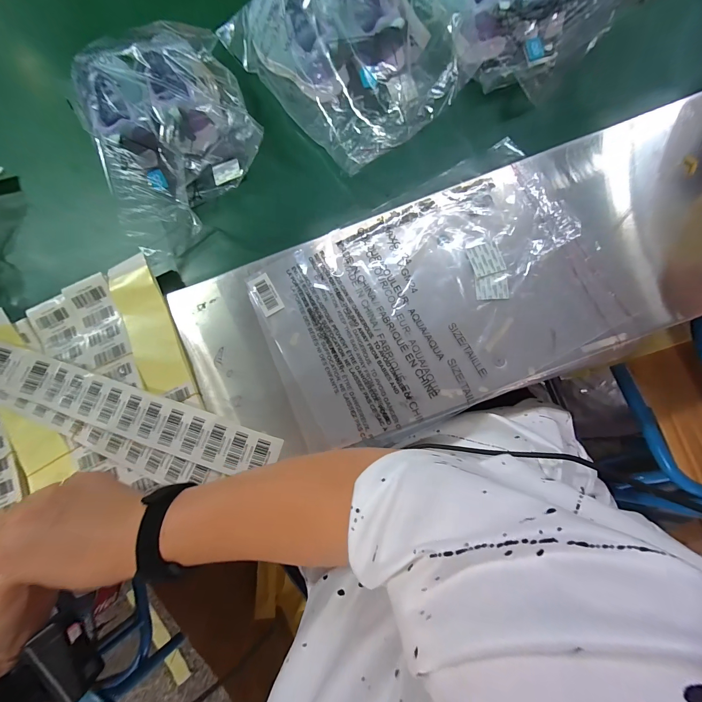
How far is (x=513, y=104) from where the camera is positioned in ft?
1.35

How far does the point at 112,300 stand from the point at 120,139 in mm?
192

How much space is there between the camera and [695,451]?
479mm

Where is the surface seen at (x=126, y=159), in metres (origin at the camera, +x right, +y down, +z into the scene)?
(-0.267, -0.228, 0.358)

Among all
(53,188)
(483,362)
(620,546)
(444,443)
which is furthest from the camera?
(53,188)

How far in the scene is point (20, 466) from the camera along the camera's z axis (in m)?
0.34

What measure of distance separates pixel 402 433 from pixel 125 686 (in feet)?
2.48

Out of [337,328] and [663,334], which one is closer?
[337,328]

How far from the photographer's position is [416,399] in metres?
0.32

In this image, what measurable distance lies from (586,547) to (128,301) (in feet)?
1.46

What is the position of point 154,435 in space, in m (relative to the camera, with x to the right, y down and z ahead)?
(-0.212, 0.091, 0.324)

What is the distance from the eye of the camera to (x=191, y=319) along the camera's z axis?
0.36 m

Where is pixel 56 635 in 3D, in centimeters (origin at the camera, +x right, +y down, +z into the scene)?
(-26.5, 25.6, 27.0)

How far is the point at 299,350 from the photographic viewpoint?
1.124 ft

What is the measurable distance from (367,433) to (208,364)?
196 millimetres

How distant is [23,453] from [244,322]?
0.29 metres

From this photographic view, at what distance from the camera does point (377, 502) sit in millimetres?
164

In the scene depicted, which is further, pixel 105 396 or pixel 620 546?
pixel 105 396

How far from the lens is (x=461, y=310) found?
1.089 ft

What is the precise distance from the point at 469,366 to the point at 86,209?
2.067ft

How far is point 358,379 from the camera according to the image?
0.33 meters

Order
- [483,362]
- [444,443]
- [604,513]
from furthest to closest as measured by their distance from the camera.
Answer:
[444,443] > [483,362] > [604,513]
